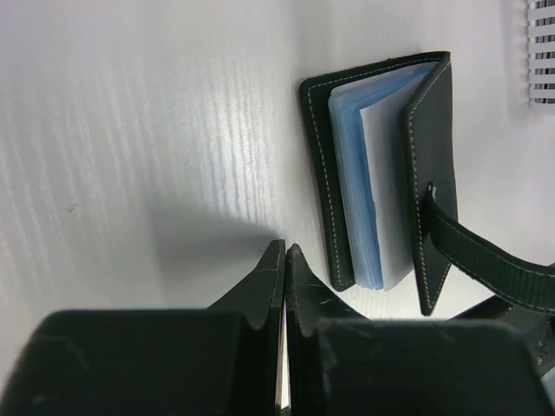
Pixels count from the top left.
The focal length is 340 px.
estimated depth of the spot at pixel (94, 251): 11.4 centimetres
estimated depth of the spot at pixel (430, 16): 16.6 centimetres
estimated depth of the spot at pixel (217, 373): 3.1 centimetres
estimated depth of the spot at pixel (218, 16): 11.6 centimetres
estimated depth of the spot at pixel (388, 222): 14.6 centimetres
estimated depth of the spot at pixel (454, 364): 3.1 centimetres
